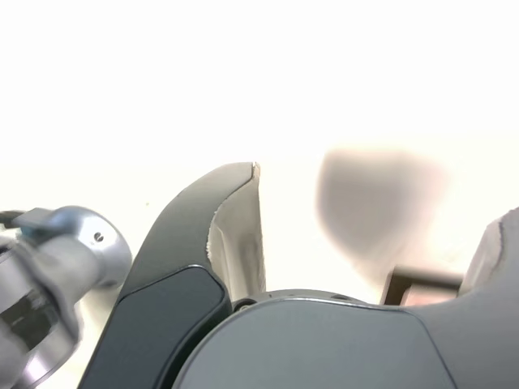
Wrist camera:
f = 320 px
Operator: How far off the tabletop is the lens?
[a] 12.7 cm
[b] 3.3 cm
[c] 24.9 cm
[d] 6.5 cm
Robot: c
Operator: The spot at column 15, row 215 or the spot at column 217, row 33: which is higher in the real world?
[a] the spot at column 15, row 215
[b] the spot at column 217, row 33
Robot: a
